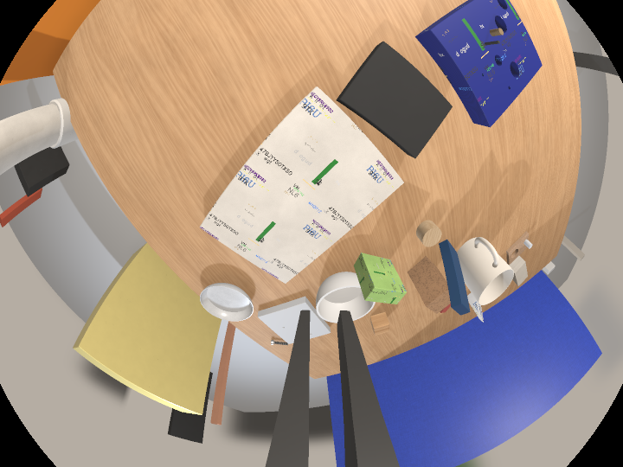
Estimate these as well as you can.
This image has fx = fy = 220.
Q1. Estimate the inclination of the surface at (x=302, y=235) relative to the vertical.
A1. 90 degrees

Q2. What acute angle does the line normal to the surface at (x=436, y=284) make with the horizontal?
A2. 0 degrees

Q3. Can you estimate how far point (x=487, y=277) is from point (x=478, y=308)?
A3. 0.21 m

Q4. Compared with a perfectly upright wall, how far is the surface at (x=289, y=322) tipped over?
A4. 90 degrees

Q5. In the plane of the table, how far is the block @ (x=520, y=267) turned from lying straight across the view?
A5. 37 degrees

